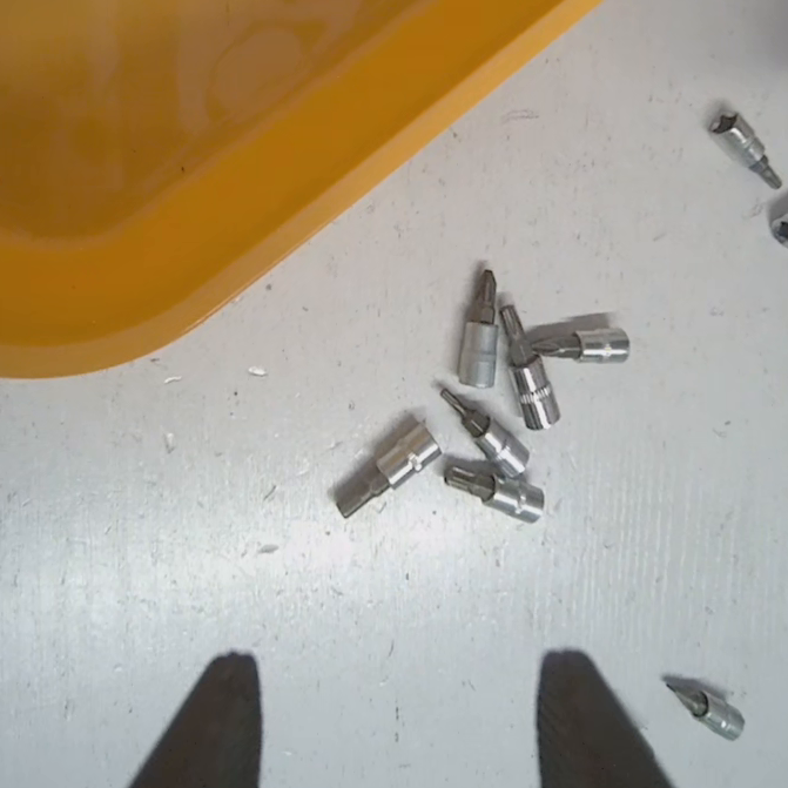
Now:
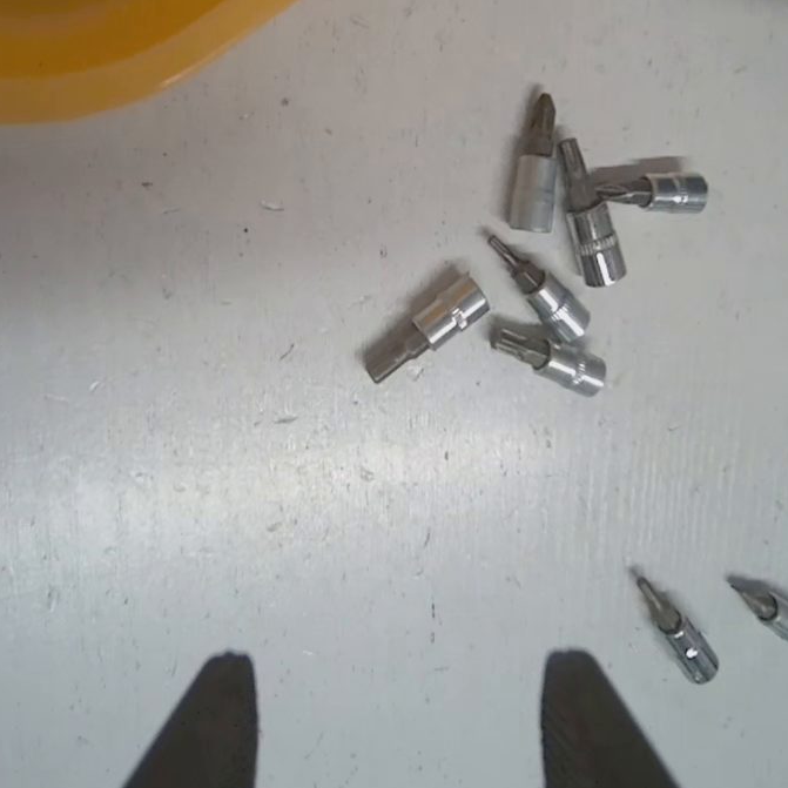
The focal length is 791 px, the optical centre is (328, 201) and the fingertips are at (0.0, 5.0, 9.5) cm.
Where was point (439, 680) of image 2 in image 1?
[403, 776]
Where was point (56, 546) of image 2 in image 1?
[73, 664]
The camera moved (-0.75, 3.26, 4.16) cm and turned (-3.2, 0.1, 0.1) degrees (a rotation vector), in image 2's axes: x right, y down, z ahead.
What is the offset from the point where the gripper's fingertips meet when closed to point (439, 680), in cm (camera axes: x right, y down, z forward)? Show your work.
Same point in image 1: (403, 776)
Lens distortion: small
Corrected for the turn = (403, 776) rotated by (3.2, -0.1, -0.1) degrees = (400, 711)
Parallax in x = 400 - 439 = -39 px
Pixels from centre = 400 - 328 = 72 px
Depth = (focal length * move right - pixels from centre * move ahead) / parallax = (791 * (-0.75) - 72 * 4.16) / (-39) = (-593.25 - 299.52) / (-39) = -892.77 / (-39) = 22.9 cm
Right of the camera ≈ 3.2 cm
Down from the camera ≈ 13.0 cm
From the fingertips = (right, down, depth) - fingertips = (3.2, 13.0, 22.9) - (0.0, 5.0, 9.5) = (3.2, 8.0, 13.4) cm
Between the fingers? no
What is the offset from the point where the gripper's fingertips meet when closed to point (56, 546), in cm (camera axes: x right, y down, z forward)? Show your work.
Same point in image 1: (73, 664)
Lens distortion: small, but non-square pixels can throw off triangulation
Depth by eye ≈ 18.3 cm
Right of the camera ≈ -6.3 cm
Down from the camera ≈ 7.5 cm
From the fingertips = (right, down, depth) - fingertips = (-6.3, 7.5, 18.3) - (0.0, 5.0, 9.5) = (-6.3, 2.5, 8.8) cm
Between the fingers? no
